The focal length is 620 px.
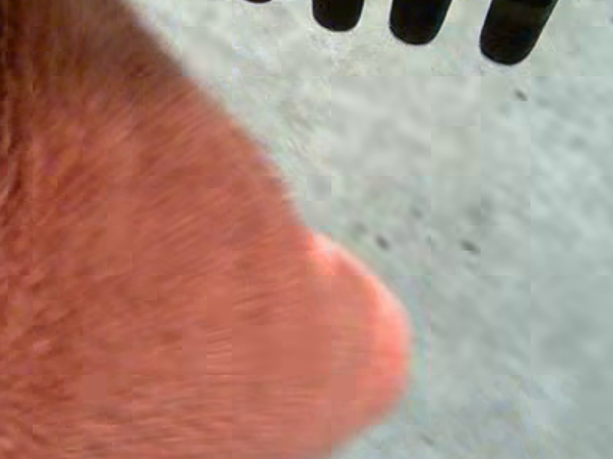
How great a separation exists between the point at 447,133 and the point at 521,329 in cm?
18.1

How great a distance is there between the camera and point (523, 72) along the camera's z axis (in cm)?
57.6

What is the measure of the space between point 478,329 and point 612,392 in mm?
117

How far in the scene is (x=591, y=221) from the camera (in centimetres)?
55.6

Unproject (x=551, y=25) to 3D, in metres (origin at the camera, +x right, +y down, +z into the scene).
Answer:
(0.217, -0.182, 0.582)

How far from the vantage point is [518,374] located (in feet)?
1.76

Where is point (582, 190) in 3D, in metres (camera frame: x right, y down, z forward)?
(0.235, -0.033, 0.560)

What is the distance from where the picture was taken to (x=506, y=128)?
0.57m

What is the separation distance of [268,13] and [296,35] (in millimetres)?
35

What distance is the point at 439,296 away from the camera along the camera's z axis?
1.789 ft

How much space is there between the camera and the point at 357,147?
1.850 feet

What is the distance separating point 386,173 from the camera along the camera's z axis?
0.56 m

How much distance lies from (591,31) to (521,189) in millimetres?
156

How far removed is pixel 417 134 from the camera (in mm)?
566

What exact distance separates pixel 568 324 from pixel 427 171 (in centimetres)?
17.4

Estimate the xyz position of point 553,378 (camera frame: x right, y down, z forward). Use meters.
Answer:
(0.204, 0.125, 0.537)

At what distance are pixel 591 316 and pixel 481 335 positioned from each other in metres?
0.09

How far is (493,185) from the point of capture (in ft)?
1.84
